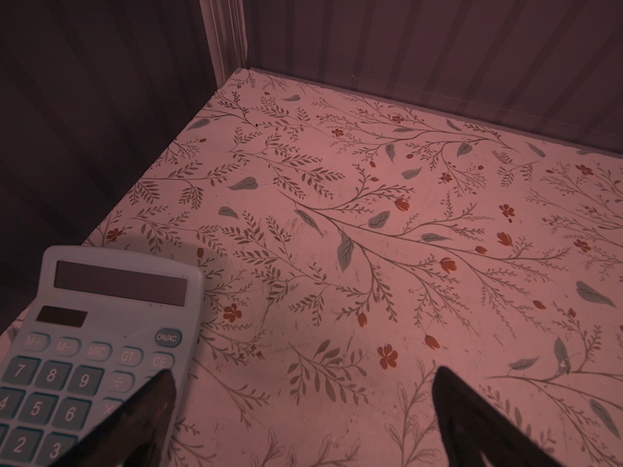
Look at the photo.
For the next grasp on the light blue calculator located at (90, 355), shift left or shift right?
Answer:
left
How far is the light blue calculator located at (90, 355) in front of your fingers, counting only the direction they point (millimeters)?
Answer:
61 mm
